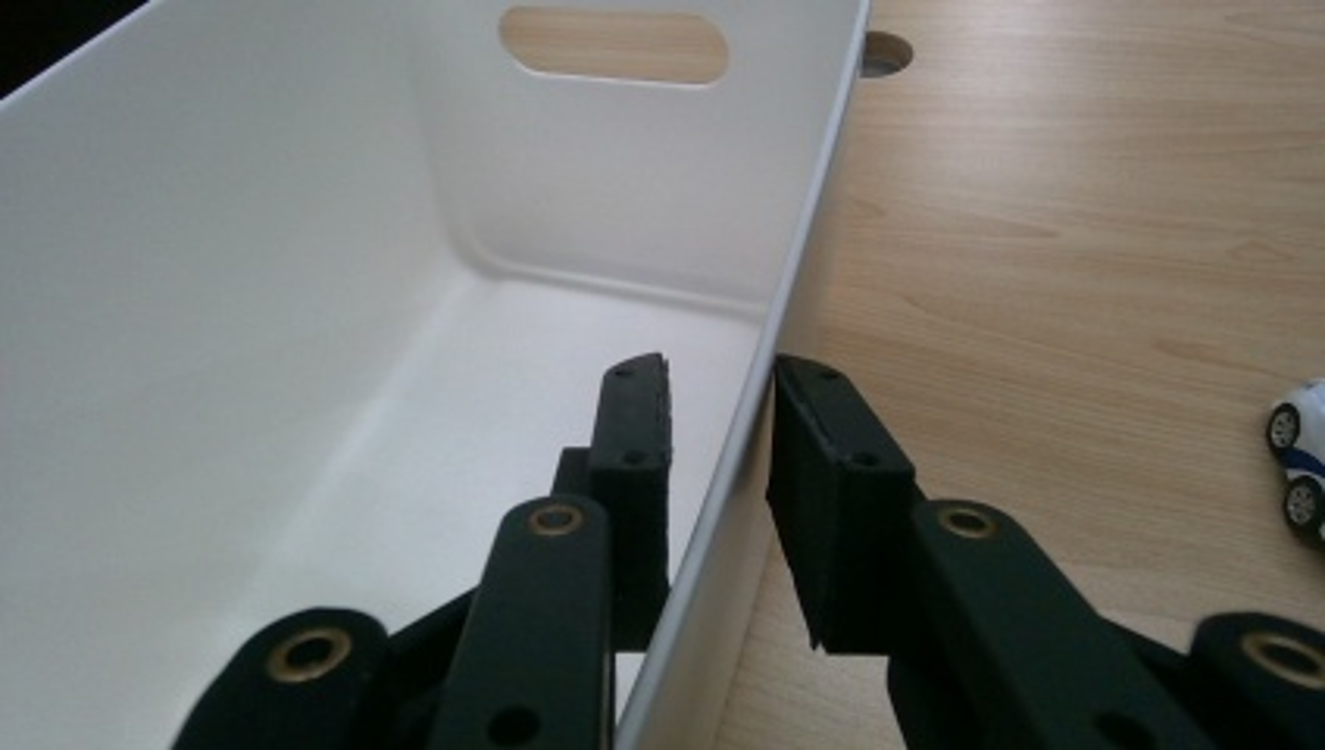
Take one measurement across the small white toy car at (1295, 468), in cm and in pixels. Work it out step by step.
Actual size ≈ 4.6 cm
Opposite edges: (1295, 389), (1295, 529)
Apparent size = 529 - 389 = 140 px
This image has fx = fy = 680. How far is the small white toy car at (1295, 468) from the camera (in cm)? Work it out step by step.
Distance from the camera = focal length * actual size / apparent size = 680 * 4.6 / 140 = 22.3 cm
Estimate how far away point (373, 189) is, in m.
0.253
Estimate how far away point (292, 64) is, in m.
0.212
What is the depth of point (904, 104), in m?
0.356
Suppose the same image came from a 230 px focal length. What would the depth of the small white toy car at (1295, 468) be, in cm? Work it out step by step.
Distance from the camera = focal length * actual size / apparent size = 230 * 4.6 / 140 = 7.6 cm
